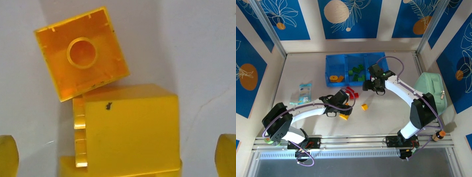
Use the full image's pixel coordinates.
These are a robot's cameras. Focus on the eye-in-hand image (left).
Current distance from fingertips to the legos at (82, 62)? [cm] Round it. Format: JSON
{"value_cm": 4}
